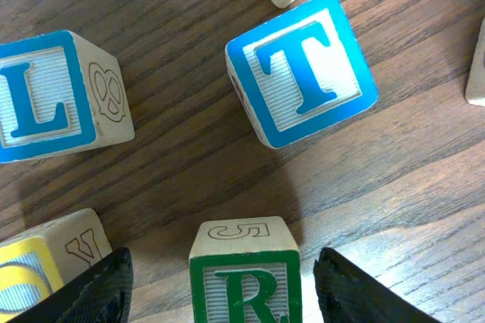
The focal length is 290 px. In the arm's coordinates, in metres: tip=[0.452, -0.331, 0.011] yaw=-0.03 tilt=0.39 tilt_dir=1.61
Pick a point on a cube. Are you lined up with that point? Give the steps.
Cube: at (243, 256)
Where the gripper would land: (218, 264)
Error right in the picture ≈ 0.007 m
Error up in the picture ≈ 0.010 m
Picture right, in the arm's axes = (cos(yaw), sin(yaw)) = (cos(-0.03), sin(-0.03)) = (1.000, -0.030)
Picture up, in the arm's axes = (-sin(yaw), cos(yaw)) = (0.030, 1.000)
Move = error right × picture right + error up × picture up = 0.007 × (1.000, -0.030) + 0.010 × (0.030, 1.000) = (0.007, 0.010) m
Goal = tip + move = (0.452, -0.331) + (0.007, 0.010) = (0.459, -0.321) m
Length of the move = √(0.007² + 0.010²) = 0.012 m
Lined up (within 0.02 m)? 0.012 < 0.02, so yes
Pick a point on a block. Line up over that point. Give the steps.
Block: at (46, 80)
Where the gripper would land: (218, 264)
Error right in the picture ≈ -0.045 m
Error up in the picture ≈ 0.056 m
Picture right, in the arm's axes = (cos(yaw), sin(yaw)) = (cos(-0.03), sin(-0.03)) = (1.000, -0.030)
Picture up, in the arm's axes = (-sin(yaw), cos(yaw)) = (0.030, 1.000)
Move = error right × picture right + error up × picture up = -0.045 × (1.000, -0.030) + 0.056 × (0.030, 1.000) = (-0.043, 0.057) m
Goal = tip + move = (0.452, -0.331) + (-0.043, 0.057) = (0.409, -0.274) m
Length of the move = √((-0.043)² + 0.057²) = 0.071 m
Lined up already (within 0.02 m)? 0.071 ≥ 0.02, so no
